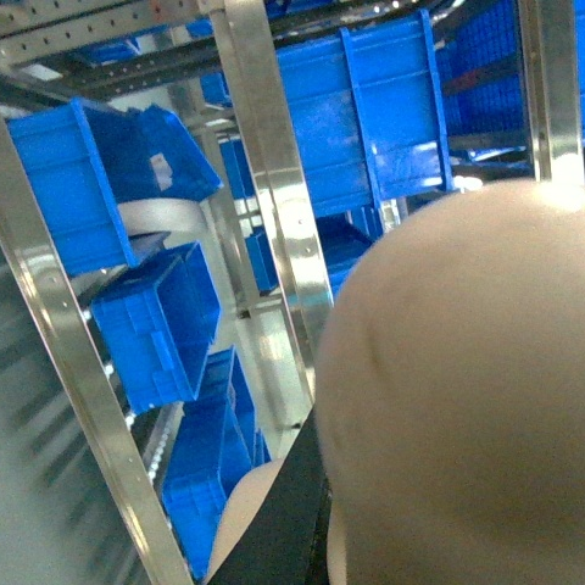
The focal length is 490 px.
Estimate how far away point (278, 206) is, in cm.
97.9
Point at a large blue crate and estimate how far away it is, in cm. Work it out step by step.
Location: (371, 151)
Edge pixels: (351, 32), (388, 198)
Span in the image = √((388 - 351)² + (198 - 32)²) = 170 px
Real span ≈ 32.7 cm
Depth = focal length · real span / span in the image = 490 · 32.7 / 170 = 94.3 cm
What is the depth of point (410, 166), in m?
1.06
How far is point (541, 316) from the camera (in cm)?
5.4
